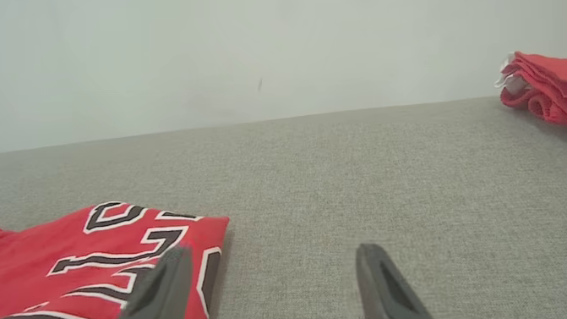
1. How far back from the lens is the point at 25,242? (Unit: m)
about 0.237m
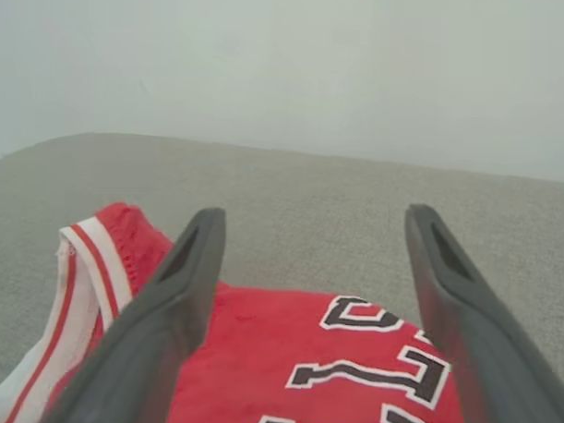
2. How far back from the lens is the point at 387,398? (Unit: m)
about 0.171m
